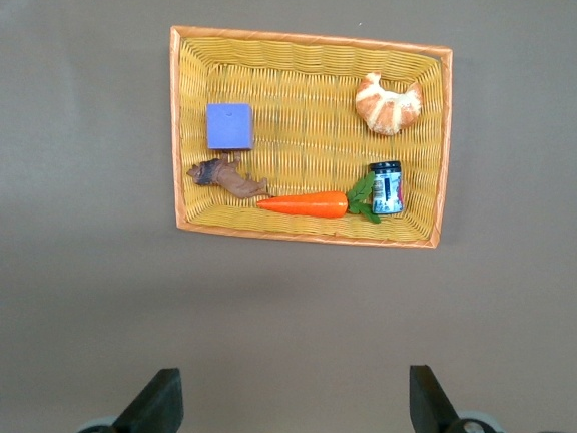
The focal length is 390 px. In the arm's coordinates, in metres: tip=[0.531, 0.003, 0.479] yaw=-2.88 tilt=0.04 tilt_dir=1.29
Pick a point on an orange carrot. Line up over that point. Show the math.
Orange carrot: at (328, 203)
Going straight down, the gripper lands at: (319, 226)
Error right in the image: about 0.013 m
Error up in the image: about 0.034 m
Image right, in the arm's axes = (cos(yaw), sin(yaw)) = (cos(-2.88), sin(-2.88)) = (-0.966, -0.259)
Image up, in the arm's axes = (-sin(yaw), cos(yaw)) = (0.259, -0.966)
Move = error right * image right + error up * image up = 0.013 * (-0.966, -0.259) + 0.034 * (0.259, -0.966) = (-0.004, -0.036) m
Goal = tip + move = (0.531, 0.003) + (-0.004, -0.036) = (0.527, -0.033) m
Distance to move = sqrt((-0.004)^2 + (-0.036)^2) = 0.036 m
Lined up before the move (within 0.02 m)? 0.036 >= 0.02, so no
